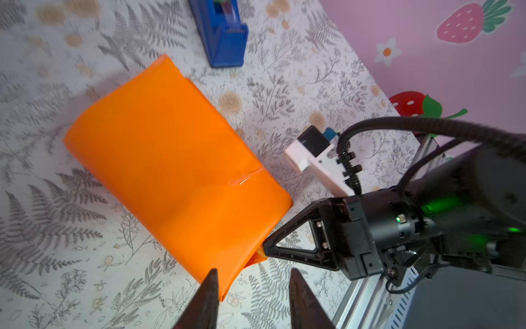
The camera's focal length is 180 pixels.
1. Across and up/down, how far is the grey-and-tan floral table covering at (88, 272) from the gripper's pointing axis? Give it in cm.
left 18.9 cm, down 10.1 cm
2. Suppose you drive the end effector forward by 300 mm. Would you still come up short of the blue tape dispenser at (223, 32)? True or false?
false
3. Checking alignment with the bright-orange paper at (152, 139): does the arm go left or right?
left
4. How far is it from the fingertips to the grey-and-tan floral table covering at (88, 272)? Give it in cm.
around 22.9 cm
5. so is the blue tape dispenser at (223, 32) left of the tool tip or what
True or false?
true
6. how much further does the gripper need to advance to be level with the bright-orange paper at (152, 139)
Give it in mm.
around 122 mm
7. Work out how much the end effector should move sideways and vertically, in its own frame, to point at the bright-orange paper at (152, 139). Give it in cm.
left 10.3 cm, up 3.1 cm
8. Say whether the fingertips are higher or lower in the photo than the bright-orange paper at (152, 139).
lower
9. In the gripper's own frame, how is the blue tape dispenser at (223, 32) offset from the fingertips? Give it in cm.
left 4.1 cm, up 13.8 cm, forward 25.9 cm
